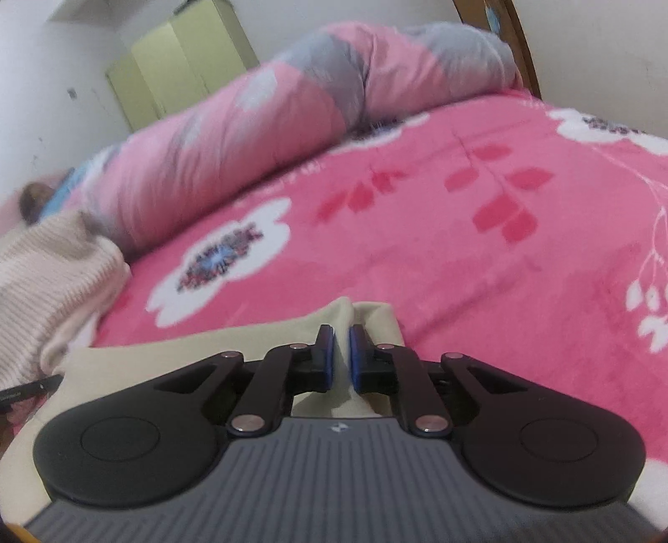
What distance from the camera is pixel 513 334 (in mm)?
139

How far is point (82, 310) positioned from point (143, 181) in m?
0.289

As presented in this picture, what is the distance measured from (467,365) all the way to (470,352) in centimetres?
7.2

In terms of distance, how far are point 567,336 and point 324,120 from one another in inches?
23.17

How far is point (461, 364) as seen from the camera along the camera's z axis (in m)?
0.083

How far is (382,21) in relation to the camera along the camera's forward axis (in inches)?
73.39

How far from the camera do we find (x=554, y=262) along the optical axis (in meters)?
0.160

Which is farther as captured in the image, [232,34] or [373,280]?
[232,34]

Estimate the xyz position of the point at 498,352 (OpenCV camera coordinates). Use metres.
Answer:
(0.078, 0.044, 0.136)

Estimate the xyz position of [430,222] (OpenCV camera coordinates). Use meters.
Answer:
(0.079, -0.036, 0.265)

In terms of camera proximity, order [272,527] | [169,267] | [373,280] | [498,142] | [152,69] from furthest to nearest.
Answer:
[152,69] → [169,267] → [498,142] → [373,280] → [272,527]

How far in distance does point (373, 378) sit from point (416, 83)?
2.198 feet

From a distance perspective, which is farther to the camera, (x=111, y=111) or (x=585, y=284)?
(x=111, y=111)

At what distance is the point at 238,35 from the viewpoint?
181.5 centimetres

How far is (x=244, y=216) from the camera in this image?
19.56 inches

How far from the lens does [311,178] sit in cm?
51.8

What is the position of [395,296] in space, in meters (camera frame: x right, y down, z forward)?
(0.037, 0.022, 0.207)

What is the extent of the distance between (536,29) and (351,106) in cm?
137.0

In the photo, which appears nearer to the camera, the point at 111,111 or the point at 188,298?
the point at 188,298

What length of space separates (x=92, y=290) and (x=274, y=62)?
0.582m

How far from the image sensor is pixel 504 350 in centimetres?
13.5

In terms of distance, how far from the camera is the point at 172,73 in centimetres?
174.9

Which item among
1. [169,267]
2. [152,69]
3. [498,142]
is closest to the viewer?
[498,142]
